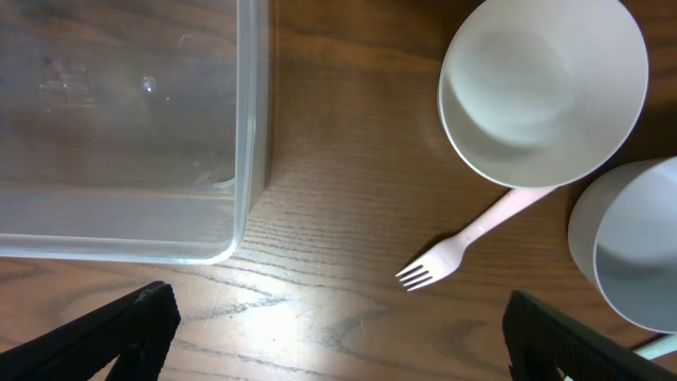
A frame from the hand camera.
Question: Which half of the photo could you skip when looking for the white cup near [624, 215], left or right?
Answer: left

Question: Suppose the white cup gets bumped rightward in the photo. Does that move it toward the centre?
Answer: no

